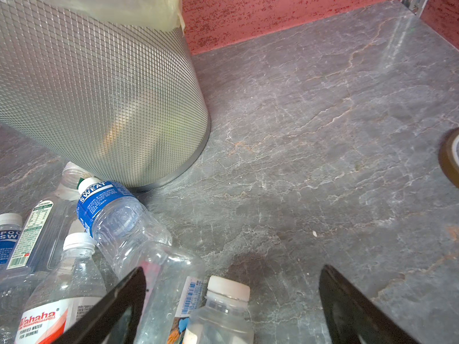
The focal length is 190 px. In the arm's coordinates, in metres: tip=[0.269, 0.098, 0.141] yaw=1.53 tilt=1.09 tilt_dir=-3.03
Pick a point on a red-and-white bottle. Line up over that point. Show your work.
Red-and-white bottle: at (44, 318)
Spot straight below the gripper: (262, 294)
Gap right in the image: about -0.194 m
Gap up in the image: about -0.018 m
Image right, in the arm's axes = (cos(yaw), sin(yaw)) = (cos(1.53), sin(1.53)) = (0.041, 0.999)
Image up, in the arm's axes = (-sin(yaw), cos(yaw)) = (-0.999, 0.041)
Move = gap right * image right + gap up * image up = -0.194 * (0.041, 0.999) + (-0.018) * (-0.999, 0.041) = (0.010, -0.195) m
New position = tip + move = (0.269, 0.098) + (0.010, -0.195) = (0.279, -0.097) m
Distance to move = sqrt(0.010^2 + (-0.195)^2) = 0.195 m
Already lined up (within 0.02 m)? 0.195 >= 0.02, so no
